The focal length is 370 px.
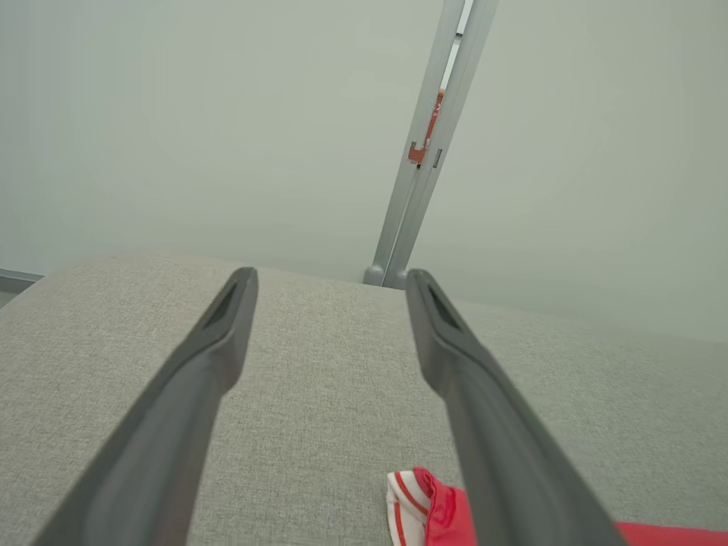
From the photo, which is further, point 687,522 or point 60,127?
point 60,127

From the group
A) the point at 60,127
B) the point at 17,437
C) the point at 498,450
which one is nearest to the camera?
the point at 498,450

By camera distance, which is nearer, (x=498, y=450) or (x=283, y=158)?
(x=498, y=450)

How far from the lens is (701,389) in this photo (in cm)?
45.6

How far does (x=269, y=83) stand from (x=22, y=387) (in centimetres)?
56.0

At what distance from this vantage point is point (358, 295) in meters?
0.463

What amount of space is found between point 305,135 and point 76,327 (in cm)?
49.0

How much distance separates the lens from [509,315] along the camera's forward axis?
1.684ft

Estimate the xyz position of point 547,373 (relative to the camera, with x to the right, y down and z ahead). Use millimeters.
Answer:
(188, 103, 406)

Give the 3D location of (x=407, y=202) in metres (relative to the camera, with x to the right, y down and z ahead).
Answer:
(0.085, -0.141, 0.744)

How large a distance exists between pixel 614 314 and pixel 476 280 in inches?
13.66

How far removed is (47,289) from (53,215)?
480 mm

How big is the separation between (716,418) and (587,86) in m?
0.529

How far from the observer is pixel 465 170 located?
2.356 feet

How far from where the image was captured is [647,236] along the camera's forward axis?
0.817 metres

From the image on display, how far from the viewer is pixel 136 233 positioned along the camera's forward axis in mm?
728

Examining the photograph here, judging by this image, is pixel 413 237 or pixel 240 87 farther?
pixel 413 237

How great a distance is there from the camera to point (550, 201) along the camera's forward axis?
0.761m

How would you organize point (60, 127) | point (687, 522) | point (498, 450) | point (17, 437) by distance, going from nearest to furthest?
point (498, 450)
point (17, 437)
point (687, 522)
point (60, 127)

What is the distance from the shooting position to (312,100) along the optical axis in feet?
2.076

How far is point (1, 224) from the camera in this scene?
0.689 m

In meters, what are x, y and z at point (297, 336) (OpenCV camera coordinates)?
(-0.065, 0.062, 0.361)

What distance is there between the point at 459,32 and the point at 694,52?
399 mm
